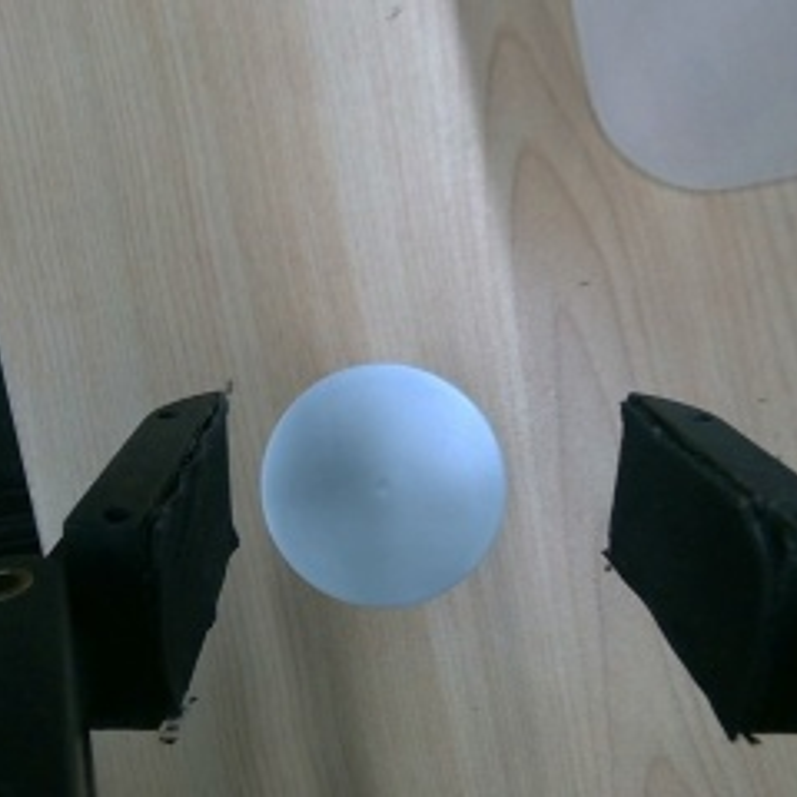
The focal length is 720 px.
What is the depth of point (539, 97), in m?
0.17
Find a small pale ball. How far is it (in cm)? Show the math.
Pixel: (383, 486)
Edges: (260, 484), (506, 484)
Apparent span = 506 - 260 = 246 px
Real span ≈ 4.0 cm
Depth = focal length · real span / apparent span = 720 · 4.0 / 246 = 11.7 cm
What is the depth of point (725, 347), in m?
0.17
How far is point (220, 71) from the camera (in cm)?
17.2
